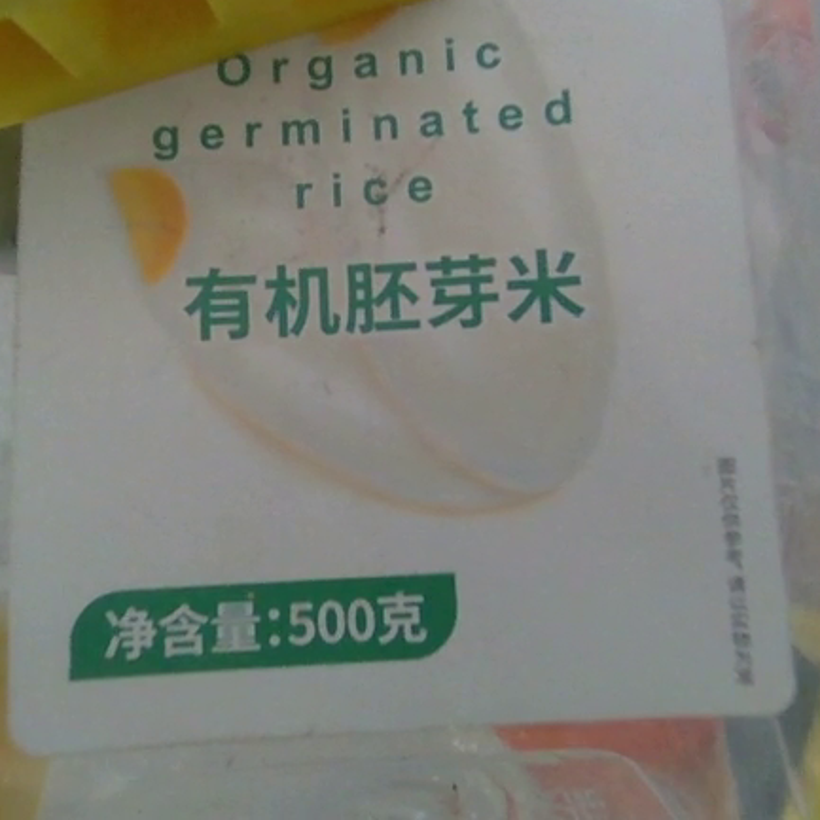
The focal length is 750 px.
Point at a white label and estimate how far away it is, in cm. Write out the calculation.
Pixel: (392, 432)
Edges: (367, 35), (403, 727)
Size in the image = sqrt((403 - 367)^2 + (727 - 35)^2) = 693 px
Actual size ≈ 6.4 cm
Depth = focal length * actual size / size in the image = 750 * 6.4 / 693 = 6.9 cm
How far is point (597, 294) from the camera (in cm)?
7.0
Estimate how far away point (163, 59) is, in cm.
6.7
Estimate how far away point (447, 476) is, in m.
0.068
